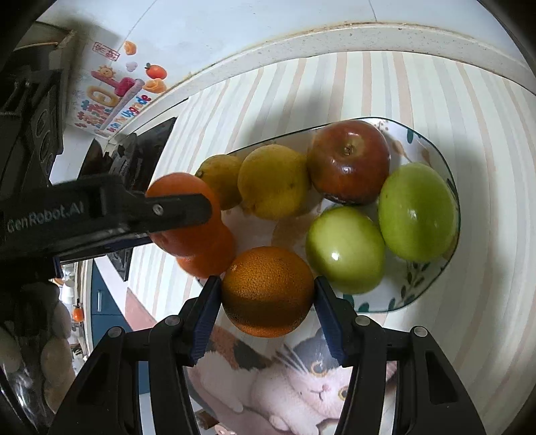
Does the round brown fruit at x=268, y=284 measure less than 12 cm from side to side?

Yes

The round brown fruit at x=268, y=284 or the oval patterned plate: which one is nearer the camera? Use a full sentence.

Comparing the round brown fruit at x=268, y=284 and the oval patterned plate, the smaller distance from the camera belongs to the round brown fruit.

